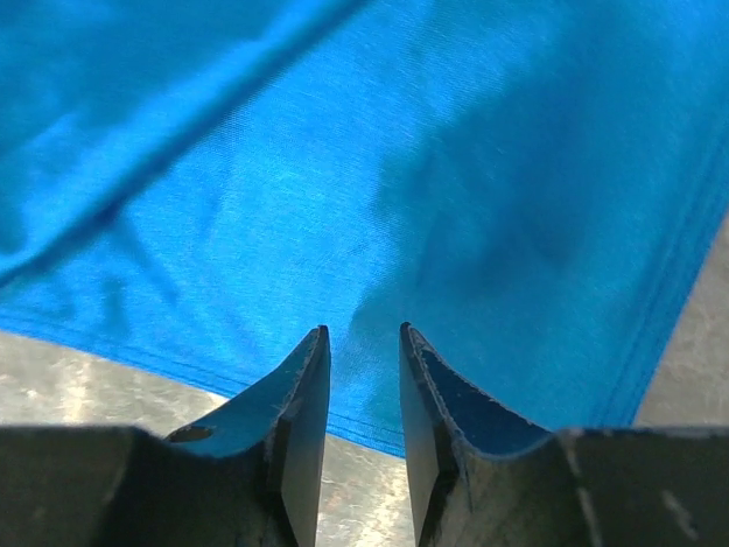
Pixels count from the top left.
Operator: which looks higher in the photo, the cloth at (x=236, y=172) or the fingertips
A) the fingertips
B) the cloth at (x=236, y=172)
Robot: B
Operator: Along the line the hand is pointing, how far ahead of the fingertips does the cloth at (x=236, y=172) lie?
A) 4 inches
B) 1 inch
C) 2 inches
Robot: C
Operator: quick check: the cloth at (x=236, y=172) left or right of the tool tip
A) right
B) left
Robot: B
